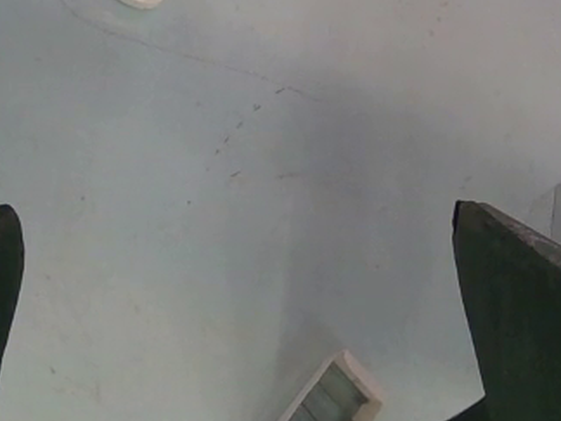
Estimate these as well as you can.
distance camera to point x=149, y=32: 36 centimetres.
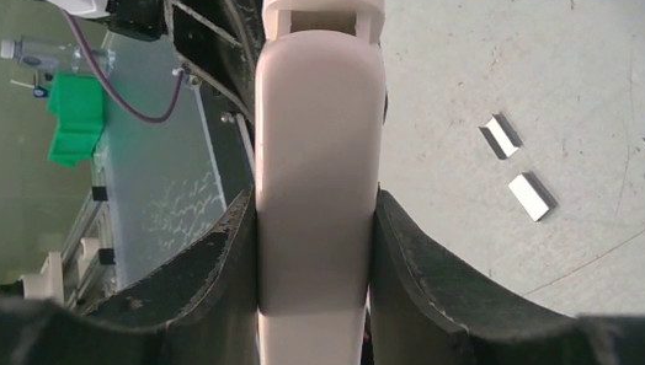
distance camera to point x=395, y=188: 39 centimetres.
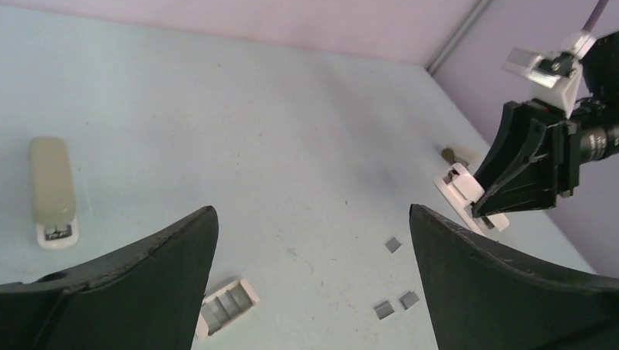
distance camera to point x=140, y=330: 9 centimetres.
